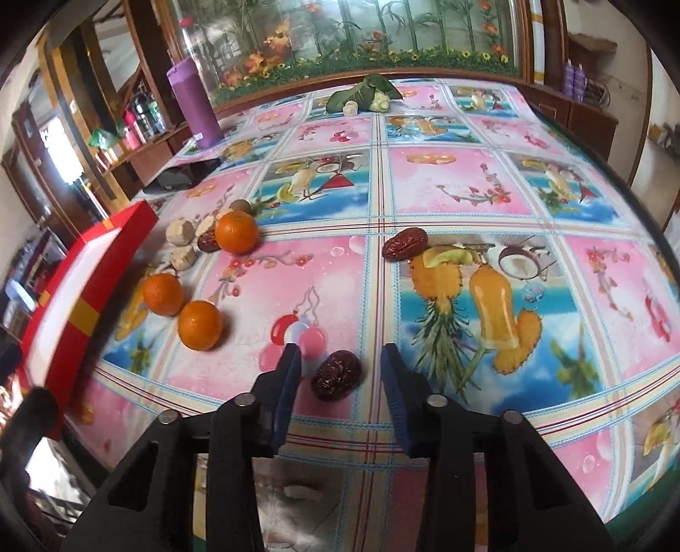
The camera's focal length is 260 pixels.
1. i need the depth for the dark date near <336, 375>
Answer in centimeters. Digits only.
11.3
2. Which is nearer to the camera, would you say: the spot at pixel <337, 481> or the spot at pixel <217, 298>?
spot at pixel <337, 481>
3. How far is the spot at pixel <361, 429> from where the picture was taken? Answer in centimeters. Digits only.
10.5
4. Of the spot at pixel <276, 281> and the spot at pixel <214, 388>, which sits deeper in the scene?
spot at pixel <276, 281>
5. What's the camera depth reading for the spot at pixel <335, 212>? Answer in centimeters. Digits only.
21.0
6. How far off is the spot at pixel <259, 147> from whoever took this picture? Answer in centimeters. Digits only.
36.0
